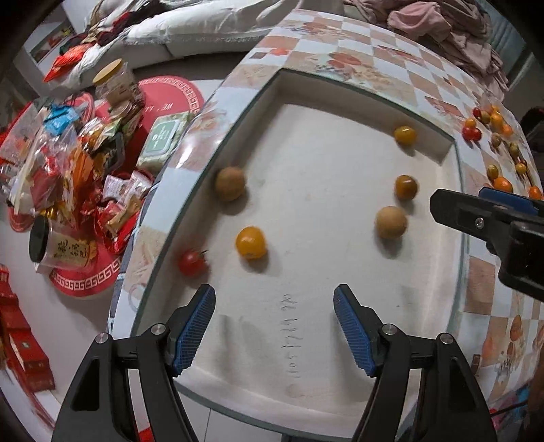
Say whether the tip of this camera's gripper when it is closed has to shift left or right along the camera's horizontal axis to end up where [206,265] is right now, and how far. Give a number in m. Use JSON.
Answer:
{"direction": "left", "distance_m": 0.050}

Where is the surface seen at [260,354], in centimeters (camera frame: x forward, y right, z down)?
(13.0, -0.9, 8.6)

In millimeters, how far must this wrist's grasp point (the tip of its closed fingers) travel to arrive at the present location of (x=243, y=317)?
33

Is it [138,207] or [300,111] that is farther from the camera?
[138,207]

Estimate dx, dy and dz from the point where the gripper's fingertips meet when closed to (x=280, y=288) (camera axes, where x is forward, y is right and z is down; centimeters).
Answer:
(1.3, 0.5, 0.4)

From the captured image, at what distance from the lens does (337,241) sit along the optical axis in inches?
5.97

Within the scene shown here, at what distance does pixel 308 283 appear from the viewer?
14.4 centimetres

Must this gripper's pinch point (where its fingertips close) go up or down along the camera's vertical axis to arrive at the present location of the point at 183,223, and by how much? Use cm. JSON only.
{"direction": "up", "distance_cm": 4.1}

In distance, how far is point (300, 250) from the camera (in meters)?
0.150

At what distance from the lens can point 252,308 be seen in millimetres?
140

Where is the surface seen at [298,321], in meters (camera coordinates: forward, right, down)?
(0.136, 0.017, 0.062)

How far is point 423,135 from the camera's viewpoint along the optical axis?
171 mm

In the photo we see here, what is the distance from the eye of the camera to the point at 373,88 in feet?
0.686

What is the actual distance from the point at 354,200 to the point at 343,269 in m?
0.058

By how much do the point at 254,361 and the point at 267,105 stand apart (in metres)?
0.227

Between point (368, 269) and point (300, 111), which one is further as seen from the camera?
point (300, 111)

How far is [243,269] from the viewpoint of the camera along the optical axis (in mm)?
148

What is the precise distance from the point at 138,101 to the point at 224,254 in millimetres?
634

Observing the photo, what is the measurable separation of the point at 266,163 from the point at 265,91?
75mm

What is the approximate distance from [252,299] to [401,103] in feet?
0.960

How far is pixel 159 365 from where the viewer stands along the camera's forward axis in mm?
53

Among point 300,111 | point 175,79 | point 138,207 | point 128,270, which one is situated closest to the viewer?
point 128,270

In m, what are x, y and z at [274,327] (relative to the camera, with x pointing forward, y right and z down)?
(0.135, 0.000, 0.066)

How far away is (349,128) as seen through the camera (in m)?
0.185

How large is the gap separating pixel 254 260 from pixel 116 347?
4.23 inches

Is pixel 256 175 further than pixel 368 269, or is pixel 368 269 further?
pixel 256 175

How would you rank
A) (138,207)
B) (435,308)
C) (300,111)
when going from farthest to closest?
(138,207) > (300,111) > (435,308)
